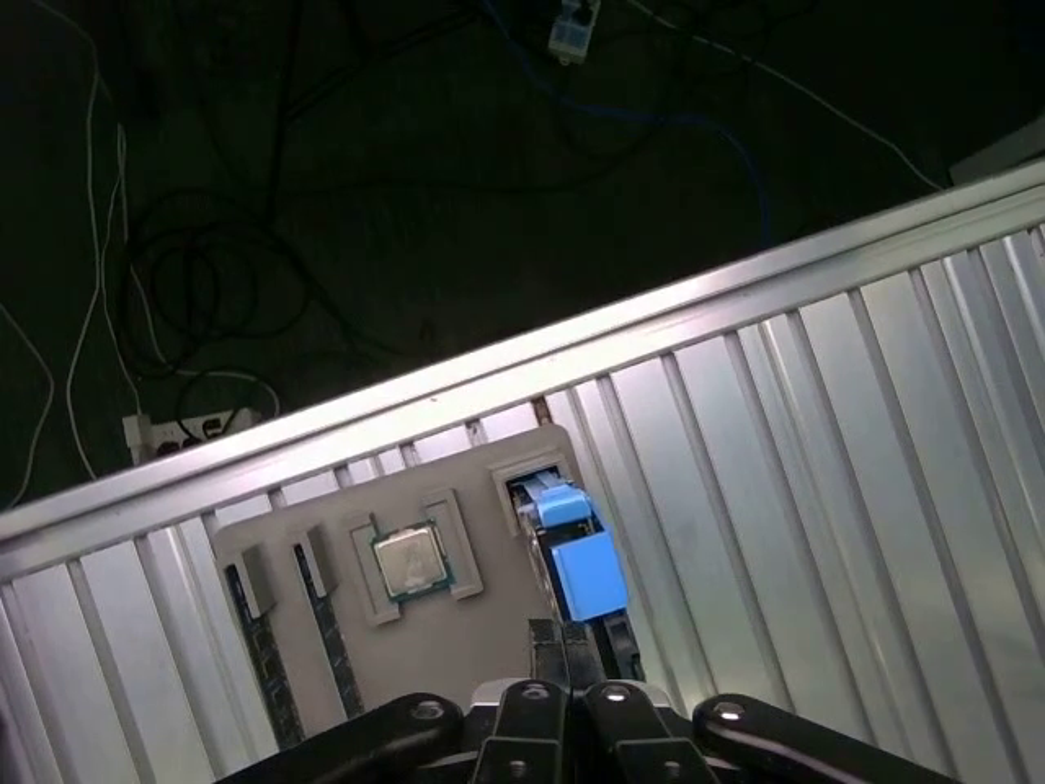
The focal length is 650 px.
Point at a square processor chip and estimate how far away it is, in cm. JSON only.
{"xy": [409, 565], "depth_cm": 34.8}
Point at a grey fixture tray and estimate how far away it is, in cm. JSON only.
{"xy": [490, 654], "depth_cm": 36.0}
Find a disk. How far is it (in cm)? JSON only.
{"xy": [586, 565], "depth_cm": 21.3}
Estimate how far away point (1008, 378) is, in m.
0.385
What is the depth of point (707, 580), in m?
0.375
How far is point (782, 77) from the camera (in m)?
1.238
